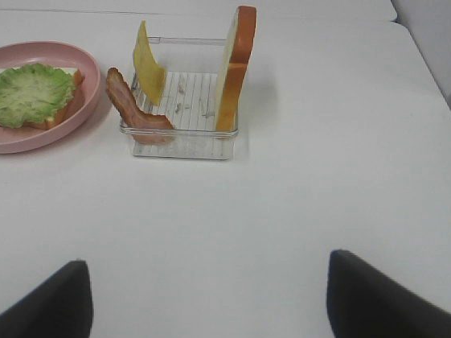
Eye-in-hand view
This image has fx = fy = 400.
Prompt: If this photo were flipped horizontally, would the white bread slice located at (241,32) appear on the left or right side of the gripper?
Response: left

Prompt: Would the claim 'the white bread slice located at (241,32) sits to the left of the bacon located at (120,94) from the camera's view' be accurate?
Response: no

Prompt: If this photo were rotated 180 degrees, which would then sit nearer the bottom edge, the bacon located at (120,94) or the white bread slice located at (241,32)?
Response: the white bread slice

